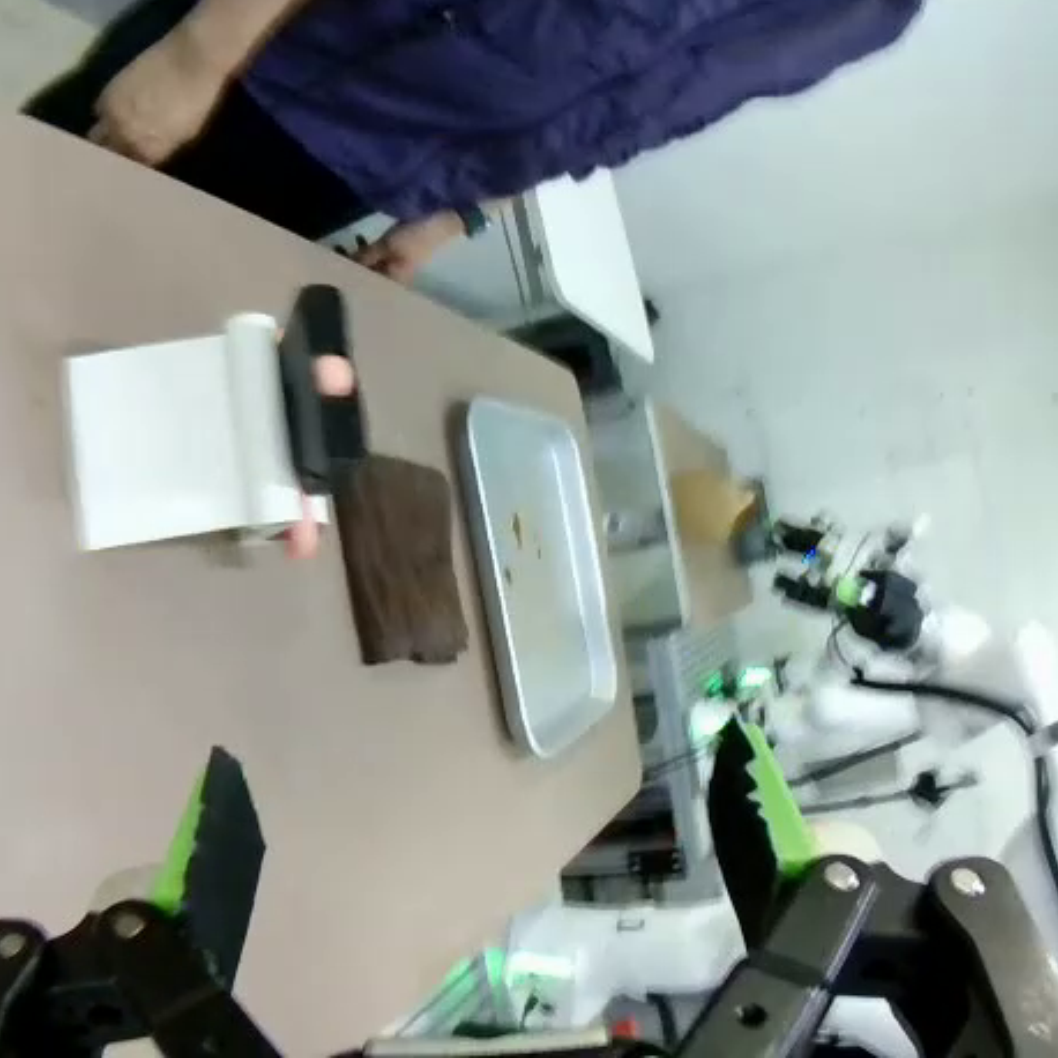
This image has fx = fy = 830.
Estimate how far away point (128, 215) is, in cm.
45.5
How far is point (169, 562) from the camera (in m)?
0.45
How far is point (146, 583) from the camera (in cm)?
43.2
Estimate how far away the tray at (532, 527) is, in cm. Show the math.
True span ≈ 36.7 cm
Edge pixels: (509, 404), (571, 742)
Apparent span = √((571 − 509)² + (742 − 404)²) = 344 px
Distance from the camera = focal length × true span ÷ apparent span = 830 × 36.7 ÷ 344 = 88.5 cm
